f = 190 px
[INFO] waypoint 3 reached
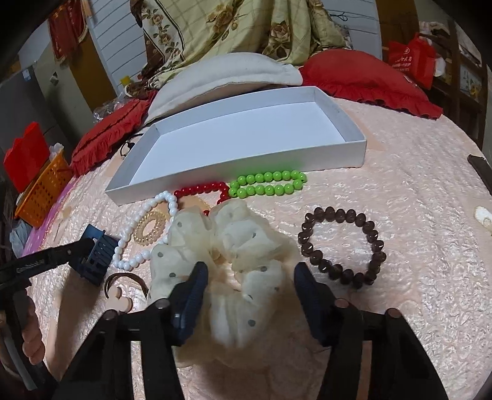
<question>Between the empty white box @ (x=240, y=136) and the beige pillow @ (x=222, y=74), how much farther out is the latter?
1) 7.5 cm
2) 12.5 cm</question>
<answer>1</answer>
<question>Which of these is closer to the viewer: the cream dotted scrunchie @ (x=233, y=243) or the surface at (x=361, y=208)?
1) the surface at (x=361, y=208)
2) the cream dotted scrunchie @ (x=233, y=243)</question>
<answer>2</answer>
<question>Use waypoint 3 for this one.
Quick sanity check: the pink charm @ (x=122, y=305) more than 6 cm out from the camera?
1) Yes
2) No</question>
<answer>1</answer>
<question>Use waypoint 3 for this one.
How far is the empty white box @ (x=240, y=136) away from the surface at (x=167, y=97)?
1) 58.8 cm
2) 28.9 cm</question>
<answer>2</answer>
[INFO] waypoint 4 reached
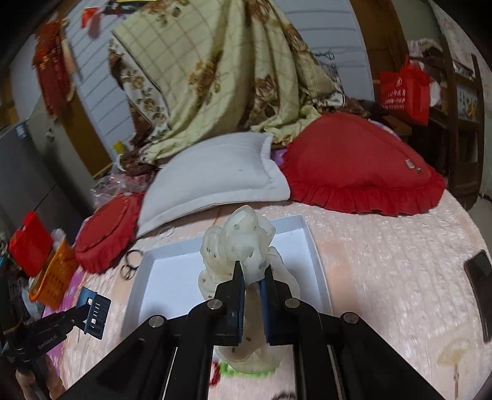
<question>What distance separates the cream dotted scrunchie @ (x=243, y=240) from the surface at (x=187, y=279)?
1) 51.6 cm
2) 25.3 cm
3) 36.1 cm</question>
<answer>2</answer>
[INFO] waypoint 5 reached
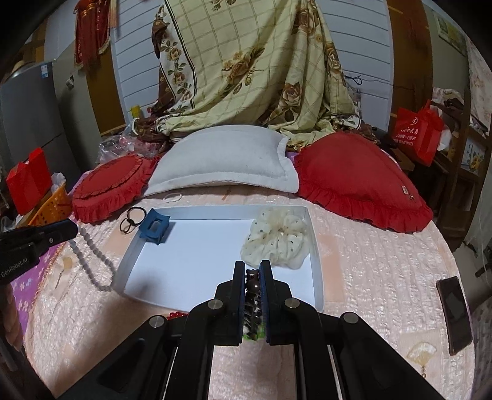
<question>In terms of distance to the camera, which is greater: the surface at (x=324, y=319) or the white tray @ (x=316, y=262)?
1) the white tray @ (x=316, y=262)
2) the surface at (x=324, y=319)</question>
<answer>1</answer>
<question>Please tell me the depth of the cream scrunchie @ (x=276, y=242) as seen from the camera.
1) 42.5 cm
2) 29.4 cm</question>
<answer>2</answer>
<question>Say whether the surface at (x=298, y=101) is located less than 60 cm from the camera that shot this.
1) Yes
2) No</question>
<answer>2</answer>
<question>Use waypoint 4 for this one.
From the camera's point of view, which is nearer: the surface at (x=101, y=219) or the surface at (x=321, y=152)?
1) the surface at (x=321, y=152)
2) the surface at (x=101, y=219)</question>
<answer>1</answer>
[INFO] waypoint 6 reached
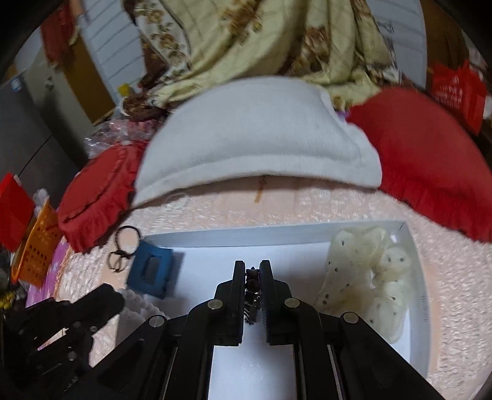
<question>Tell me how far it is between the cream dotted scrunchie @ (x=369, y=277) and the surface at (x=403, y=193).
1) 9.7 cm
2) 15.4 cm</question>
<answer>2</answer>
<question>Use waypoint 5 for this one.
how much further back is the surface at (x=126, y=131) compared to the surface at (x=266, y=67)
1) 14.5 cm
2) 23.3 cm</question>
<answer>2</answer>
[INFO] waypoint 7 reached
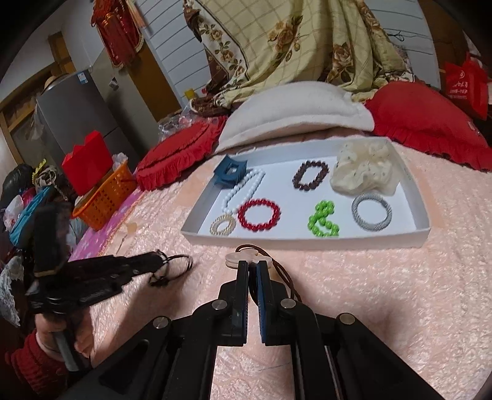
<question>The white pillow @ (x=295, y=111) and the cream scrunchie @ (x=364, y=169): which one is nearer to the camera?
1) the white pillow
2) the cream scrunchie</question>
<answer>2</answer>
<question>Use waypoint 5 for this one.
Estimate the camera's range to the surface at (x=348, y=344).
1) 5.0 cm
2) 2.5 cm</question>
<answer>1</answer>
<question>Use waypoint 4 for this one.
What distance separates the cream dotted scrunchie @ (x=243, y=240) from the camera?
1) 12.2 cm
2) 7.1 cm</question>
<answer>1</answer>
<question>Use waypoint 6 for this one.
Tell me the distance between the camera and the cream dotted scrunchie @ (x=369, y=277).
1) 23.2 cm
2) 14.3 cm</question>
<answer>2</answer>
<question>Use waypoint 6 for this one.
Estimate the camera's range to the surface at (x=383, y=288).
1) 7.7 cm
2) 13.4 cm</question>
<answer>2</answer>
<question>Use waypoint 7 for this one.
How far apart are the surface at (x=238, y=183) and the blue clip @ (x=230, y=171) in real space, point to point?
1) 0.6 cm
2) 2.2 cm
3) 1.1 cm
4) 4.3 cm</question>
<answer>4</answer>
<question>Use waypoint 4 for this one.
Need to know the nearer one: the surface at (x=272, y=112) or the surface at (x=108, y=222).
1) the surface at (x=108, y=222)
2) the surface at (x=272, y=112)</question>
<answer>1</answer>
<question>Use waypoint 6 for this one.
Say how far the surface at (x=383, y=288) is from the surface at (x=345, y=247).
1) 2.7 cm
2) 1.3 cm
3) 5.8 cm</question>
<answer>3</answer>
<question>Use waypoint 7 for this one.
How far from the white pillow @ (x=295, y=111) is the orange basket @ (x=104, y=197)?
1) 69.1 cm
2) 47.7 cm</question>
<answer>1</answer>
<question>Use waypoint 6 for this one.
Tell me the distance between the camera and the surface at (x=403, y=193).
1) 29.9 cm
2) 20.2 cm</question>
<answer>2</answer>
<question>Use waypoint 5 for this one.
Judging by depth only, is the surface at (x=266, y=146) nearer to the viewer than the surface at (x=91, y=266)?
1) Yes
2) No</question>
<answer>2</answer>
